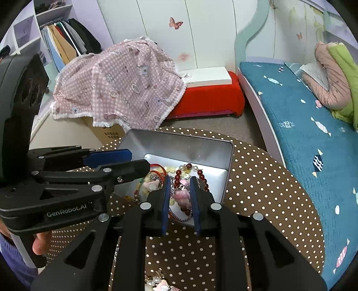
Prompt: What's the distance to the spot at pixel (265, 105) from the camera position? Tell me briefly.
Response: Somewhere near 66.3 centimeters.

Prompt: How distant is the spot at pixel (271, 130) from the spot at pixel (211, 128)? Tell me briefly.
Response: Just about 64.8 centimeters.

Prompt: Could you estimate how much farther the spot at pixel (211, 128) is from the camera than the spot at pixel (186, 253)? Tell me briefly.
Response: It's 106.4 centimeters deeper.

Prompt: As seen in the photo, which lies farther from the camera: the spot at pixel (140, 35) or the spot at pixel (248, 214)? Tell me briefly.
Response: Probably the spot at pixel (140, 35).

